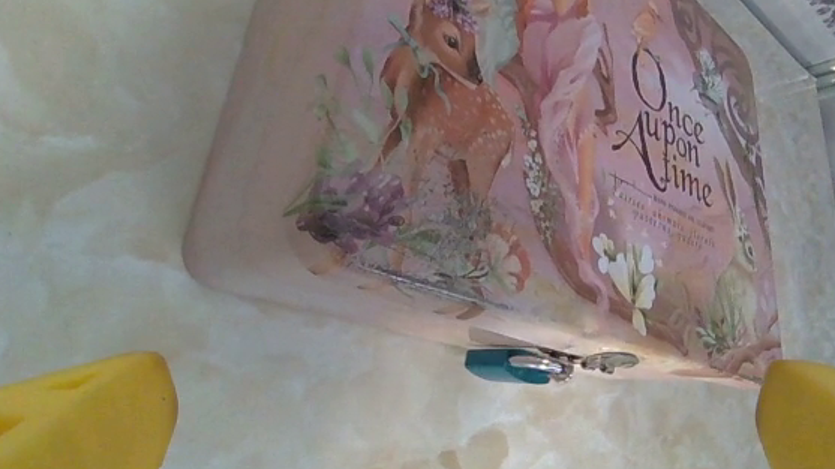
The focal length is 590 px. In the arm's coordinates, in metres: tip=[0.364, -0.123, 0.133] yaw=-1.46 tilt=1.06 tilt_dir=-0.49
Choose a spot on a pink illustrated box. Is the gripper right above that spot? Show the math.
Pink illustrated box: pixel (486, 141)
Spot straight below the gripper: (179, 384)
Gap right in the image ≈ 0.039 m
Gap up in the image ≈ 0.063 m
Image right, in the arm's axes = (cos(yaw), sin(yaw)) = (cos(-1.46), sin(-1.46)) = (0.111, -0.994)
Image up, in the arm's axes = (-sin(yaw), cos(yaw)) = (0.994, 0.111)
Move = gap right · image right + gap up · image up = 0.039 · (0.111, -0.994) + 0.063 · (0.994, 0.111) = (0.067, -0.032) m
Target = tip + move = (0.364, -0.123) + (0.067, -0.032) = (0.431, -0.155) m
Length of the move = √(0.067² + (-0.032)²) = 0.074 m
Lined up (within 0.02 m)? 0.074 ≥ 0.02, so no
